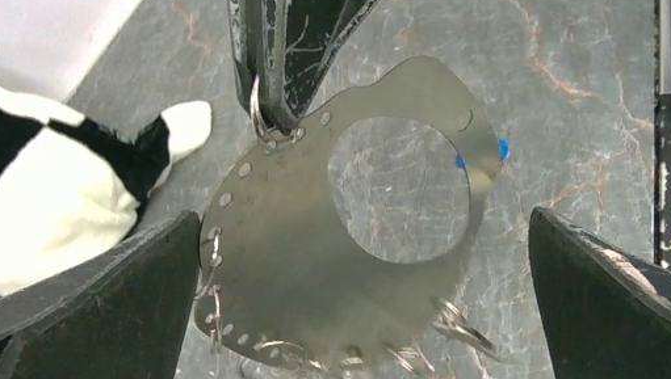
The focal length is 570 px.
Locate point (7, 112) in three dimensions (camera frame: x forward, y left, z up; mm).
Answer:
(513, 289, 69)

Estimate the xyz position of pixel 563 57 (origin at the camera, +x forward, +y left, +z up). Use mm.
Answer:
(552, -231, 134)

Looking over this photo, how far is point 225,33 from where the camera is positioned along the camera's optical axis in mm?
747

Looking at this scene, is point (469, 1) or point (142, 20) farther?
point (142, 20)

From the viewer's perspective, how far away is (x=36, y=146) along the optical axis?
1.650 feet

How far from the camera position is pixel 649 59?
51.9 centimetres

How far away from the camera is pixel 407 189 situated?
51.7cm

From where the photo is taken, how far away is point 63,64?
791 mm

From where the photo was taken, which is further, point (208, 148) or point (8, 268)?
point (208, 148)

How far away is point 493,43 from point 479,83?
0.057 metres

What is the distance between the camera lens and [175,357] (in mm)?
134

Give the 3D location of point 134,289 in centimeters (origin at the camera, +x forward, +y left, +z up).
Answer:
(11.0, 3.7, -1.8)

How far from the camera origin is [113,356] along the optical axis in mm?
102

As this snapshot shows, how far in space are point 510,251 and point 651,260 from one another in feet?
0.345

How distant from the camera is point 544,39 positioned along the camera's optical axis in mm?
572

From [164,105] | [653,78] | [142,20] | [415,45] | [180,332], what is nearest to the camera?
[180,332]

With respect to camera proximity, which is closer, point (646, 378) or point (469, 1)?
point (646, 378)

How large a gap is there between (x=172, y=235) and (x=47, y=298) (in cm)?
3.9

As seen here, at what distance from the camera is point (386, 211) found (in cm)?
50.9

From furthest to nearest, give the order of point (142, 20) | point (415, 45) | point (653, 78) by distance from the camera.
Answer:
point (142, 20)
point (415, 45)
point (653, 78)

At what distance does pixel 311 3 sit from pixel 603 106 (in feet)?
1.459

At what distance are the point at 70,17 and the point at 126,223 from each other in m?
0.382

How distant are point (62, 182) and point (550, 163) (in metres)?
0.428
